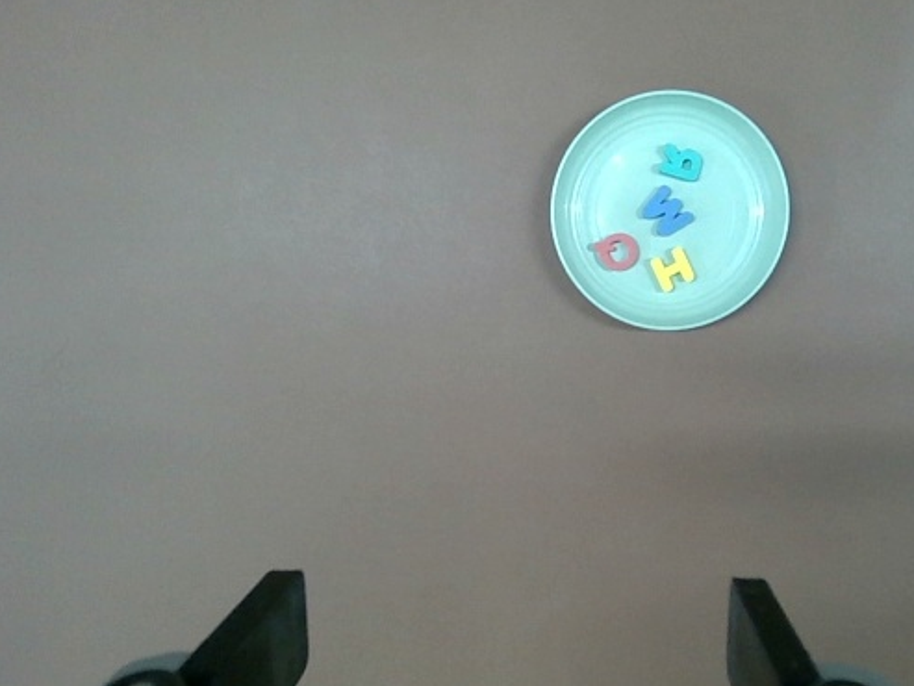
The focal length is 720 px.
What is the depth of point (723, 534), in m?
0.65
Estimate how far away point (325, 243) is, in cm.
63.9
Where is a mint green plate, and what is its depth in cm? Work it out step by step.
Location: (666, 147)
Edge pixels: (670, 91), (670, 329)
Size in pixels = 329 - 91 = 238 px
True size ~ 19.9 cm
Depth = focal length * true size / size in pixels = 720 * 19.9 / 238 = 60.2 cm
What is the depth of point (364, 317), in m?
0.64
